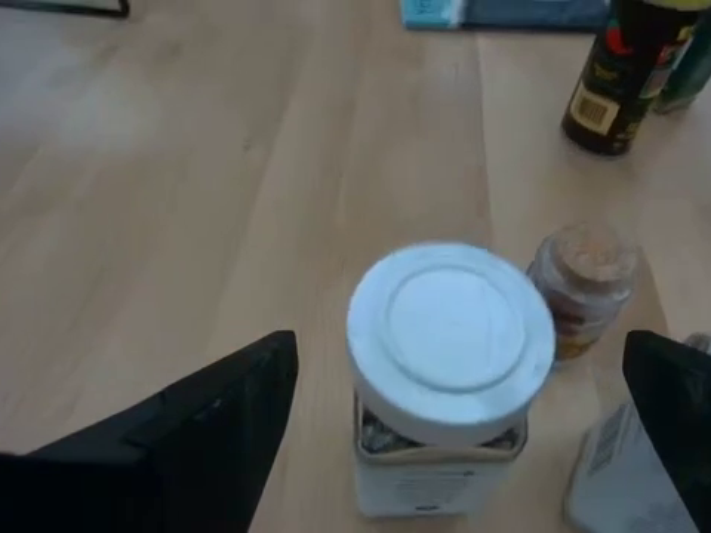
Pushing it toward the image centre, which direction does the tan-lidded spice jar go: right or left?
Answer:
Left
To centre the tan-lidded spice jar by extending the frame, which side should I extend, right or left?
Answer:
Right
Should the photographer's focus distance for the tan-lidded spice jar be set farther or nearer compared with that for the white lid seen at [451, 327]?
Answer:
Farther
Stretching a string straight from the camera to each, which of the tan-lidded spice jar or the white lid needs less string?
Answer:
The white lid
